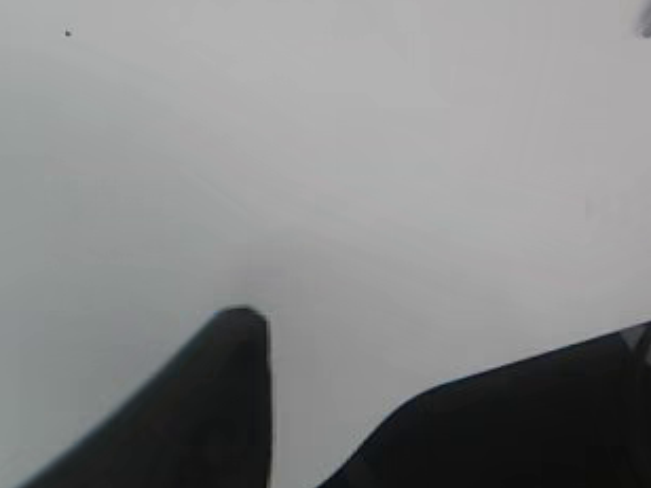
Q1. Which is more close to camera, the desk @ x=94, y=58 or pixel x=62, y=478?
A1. pixel x=62, y=478

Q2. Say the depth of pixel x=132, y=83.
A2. approximately 13.4 inches

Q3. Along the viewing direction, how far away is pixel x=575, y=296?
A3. approximately 15.4 inches

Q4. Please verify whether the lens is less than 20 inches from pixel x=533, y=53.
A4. yes

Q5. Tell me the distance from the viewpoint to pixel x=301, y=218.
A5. approximately 14.2 inches

